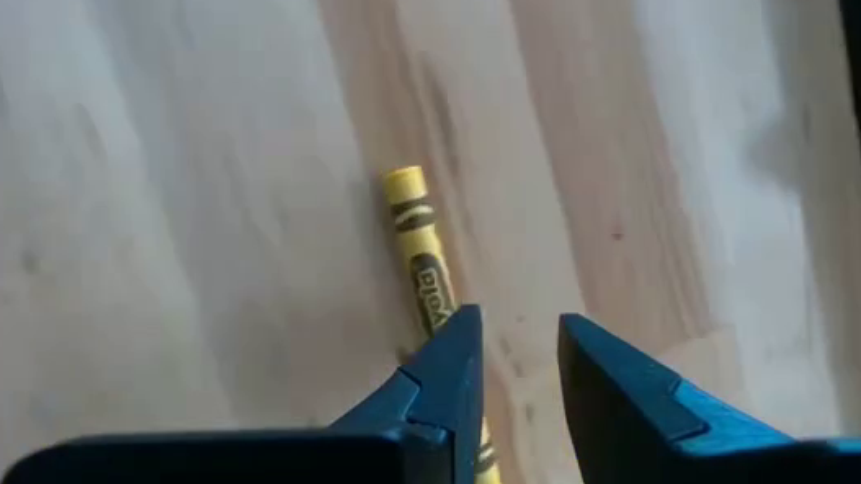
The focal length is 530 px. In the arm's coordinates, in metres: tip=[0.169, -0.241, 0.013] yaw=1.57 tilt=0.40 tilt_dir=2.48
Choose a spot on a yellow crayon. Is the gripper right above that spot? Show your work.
Yellow crayon: at (427, 280)
Going straight down, the gripper lands at: (501, 311)
Offset right in the image: about -0.019 m
Offset up in the image: about 0.008 m
Image right, in the arm's axes = (cos(yaw), sin(yaw)) = (cos(1.57), sin(1.57)) = (0.001, 1.000)
Image up, in the arm's axes = (-sin(yaw), cos(yaw)) = (-1.000, 0.001)
Move = offset right * image right + offset up * image up = -0.019 * (0.001, 1.000) + 0.008 * (-1.000, 0.001) = (-0.008, -0.019) m
New position = tip + move = (0.169, -0.241) + (-0.008, -0.019) = (0.161, -0.260) m
Distance to move = sqrt((-0.008)^2 + (-0.019)^2) = 0.021 m
Lined up (within 0.02 m)? 0.021 >= 0.02, so no
